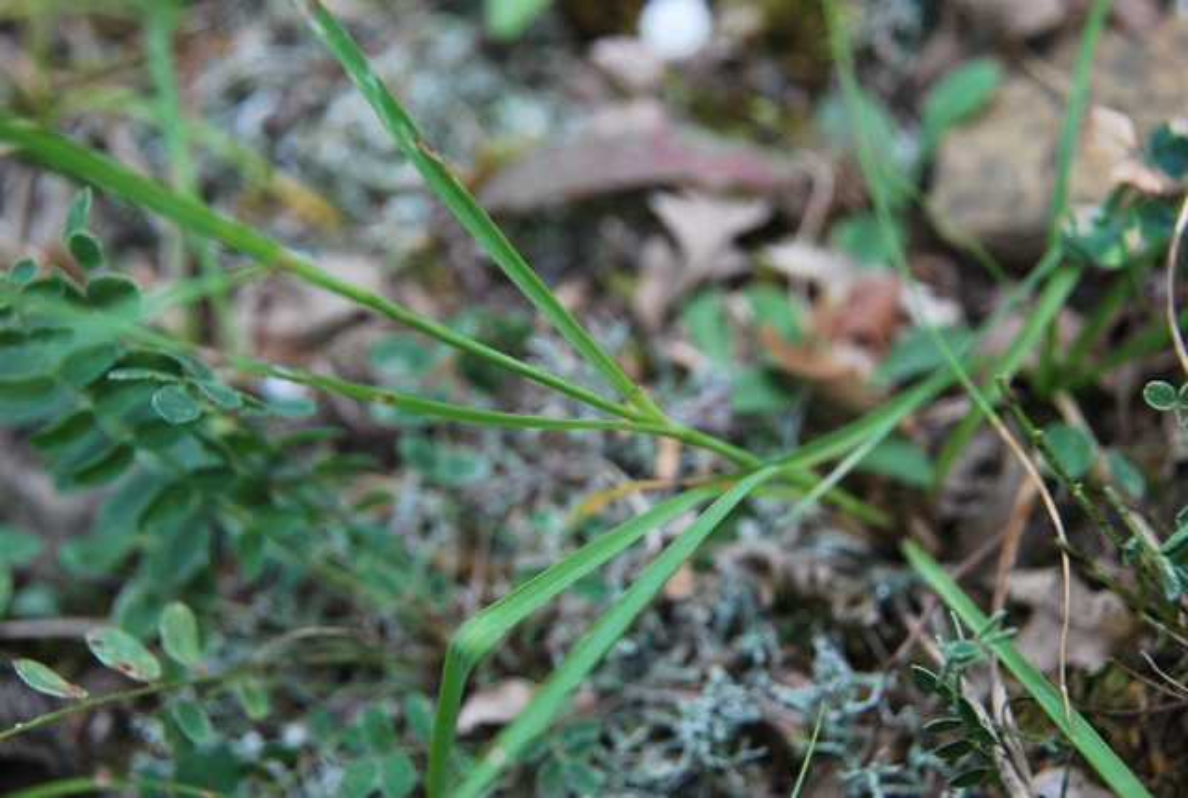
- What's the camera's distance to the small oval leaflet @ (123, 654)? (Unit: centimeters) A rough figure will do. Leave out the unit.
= 20
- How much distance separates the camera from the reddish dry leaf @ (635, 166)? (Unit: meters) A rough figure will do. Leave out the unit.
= 0.30
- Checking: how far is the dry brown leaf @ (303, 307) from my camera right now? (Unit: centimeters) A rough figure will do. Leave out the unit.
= 30
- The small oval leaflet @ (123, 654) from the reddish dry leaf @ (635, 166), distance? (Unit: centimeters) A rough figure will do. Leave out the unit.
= 14
